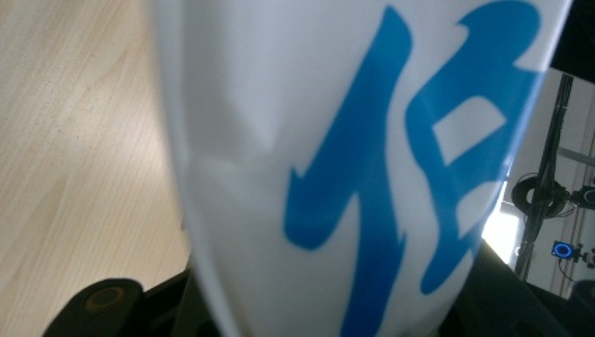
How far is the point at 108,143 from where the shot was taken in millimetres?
200

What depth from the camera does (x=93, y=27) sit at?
157 millimetres

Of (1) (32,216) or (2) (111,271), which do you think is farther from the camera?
(2) (111,271)

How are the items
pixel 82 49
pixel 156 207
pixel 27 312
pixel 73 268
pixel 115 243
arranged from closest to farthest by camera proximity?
pixel 82 49
pixel 27 312
pixel 73 268
pixel 115 243
pixel 156 207

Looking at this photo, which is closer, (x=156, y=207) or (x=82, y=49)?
(x=82, y=49)

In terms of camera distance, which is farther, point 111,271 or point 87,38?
point 111,271

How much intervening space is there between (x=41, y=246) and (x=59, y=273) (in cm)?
3.2

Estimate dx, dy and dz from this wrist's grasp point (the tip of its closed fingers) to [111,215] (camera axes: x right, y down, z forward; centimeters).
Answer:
(-15.0, 2.9, 11.8)

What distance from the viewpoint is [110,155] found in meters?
0.206

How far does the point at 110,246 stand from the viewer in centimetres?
24.2

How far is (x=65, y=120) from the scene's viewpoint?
15.8 centimetres

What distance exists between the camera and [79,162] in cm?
17.8

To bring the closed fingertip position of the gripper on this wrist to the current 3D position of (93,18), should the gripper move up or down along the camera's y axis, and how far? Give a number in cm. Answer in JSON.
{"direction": "up", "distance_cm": 8.3}

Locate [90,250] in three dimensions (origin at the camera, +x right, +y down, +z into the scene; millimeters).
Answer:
(-148, 59, 218)

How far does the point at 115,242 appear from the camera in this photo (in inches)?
9.83

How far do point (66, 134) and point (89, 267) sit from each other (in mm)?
113

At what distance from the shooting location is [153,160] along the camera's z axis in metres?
0.271

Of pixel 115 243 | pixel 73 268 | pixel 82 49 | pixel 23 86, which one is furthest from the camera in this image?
pixel 115 243

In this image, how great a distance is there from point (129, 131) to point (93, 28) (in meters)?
0.078

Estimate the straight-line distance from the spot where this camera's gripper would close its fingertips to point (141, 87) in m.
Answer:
0.172

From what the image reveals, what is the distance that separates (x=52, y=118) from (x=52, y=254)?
85 mm

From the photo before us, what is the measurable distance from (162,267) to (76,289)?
176mm

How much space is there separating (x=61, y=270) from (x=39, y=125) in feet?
0.334

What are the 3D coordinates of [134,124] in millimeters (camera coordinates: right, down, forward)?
(-119, -32, 222)

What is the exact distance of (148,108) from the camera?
0.769ft

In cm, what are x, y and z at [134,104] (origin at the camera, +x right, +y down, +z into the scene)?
(-11.5, -4.5, 21.5)
